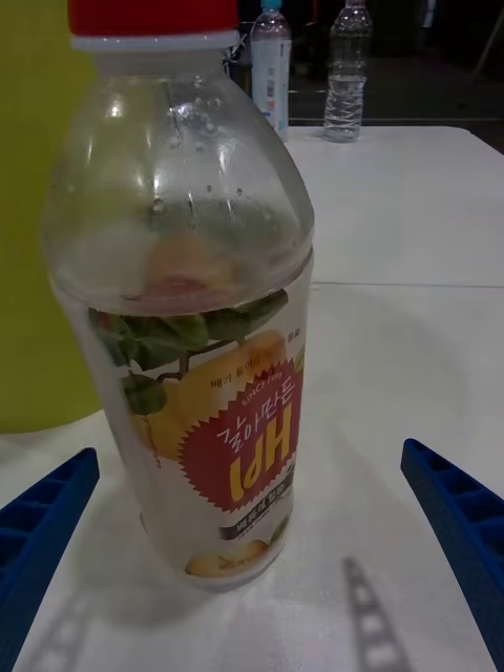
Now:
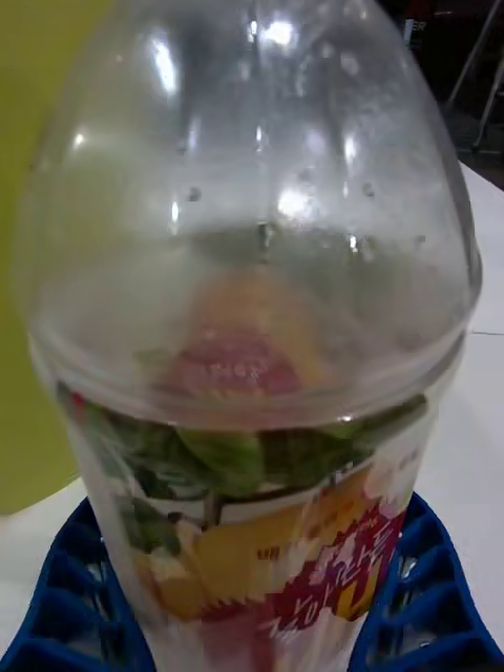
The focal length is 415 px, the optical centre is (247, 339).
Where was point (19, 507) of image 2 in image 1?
[78, 414]
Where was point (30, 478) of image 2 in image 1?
[86, 389]
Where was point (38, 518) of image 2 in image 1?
[92, 421]
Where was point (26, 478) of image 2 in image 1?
[83, 389]
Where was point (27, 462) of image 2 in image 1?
[84, 375]
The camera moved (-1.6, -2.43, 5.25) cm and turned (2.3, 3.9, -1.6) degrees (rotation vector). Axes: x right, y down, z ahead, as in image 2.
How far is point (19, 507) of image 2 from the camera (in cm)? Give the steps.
Same point in image 1: (78, 414)
Lens distortion: small
With the camera's turn undone = (78, 414) rotated by (-2.3, -3.9, 1.6) degrees = (40, 429)
Disparity in y = 429 - 507 = -78 px
Pixels from centre = 429 - 339 = 90 px
Depth = (focal length * move down - pixels from centre * move ahead) / disparity = (415 * (-2.43) - 90 * 5.25) / (-78) = (-1008.45 - 472.5) / (-78) = -1480.95 / (-78) = 19.0 cm
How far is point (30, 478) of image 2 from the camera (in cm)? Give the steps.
Same point in image 1: (86, 389)
Lens distortion: small
With the camera's turn undone = (86, 389) rotated by (-2.3, -3.9, 1.6) degrees = (50, 403)
Disparity in y = 403 - 478 = -75 px
Pixels from centre = 403 - 339 = 64 px
Depth = (focal length * move down - pixels from centre * move ahead) / disparity = (415 * (-2.43) - 64 * 5.25) / (-75) = (-1008.45 - 336) / (-75) = -1344.45 / (-75) = 17.9 cm
